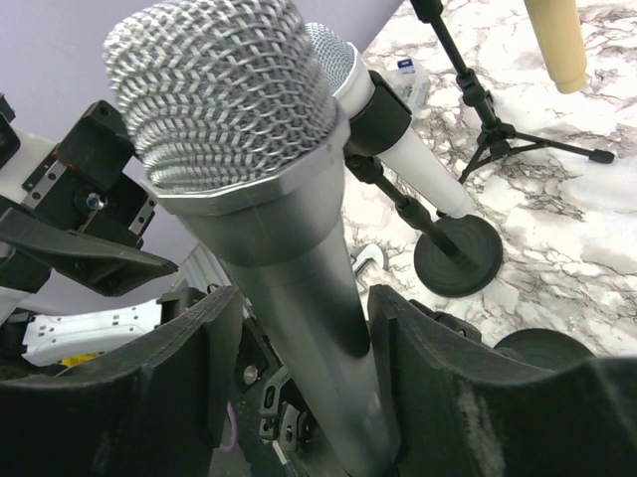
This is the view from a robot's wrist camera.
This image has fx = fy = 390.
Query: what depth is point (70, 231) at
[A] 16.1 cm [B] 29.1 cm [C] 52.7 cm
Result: [B] 29.1 cm
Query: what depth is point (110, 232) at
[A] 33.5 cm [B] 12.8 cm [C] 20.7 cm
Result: [A] 33.5 cm
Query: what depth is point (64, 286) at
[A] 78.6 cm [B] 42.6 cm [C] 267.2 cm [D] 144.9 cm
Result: [A] 78.6 cm
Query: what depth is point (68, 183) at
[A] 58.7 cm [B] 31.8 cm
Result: [B] 31.8 cm
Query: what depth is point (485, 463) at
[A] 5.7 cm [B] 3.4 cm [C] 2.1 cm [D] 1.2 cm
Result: [A] 5.7 cm
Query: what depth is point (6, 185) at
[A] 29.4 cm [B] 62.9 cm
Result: [A] 29.4 cm
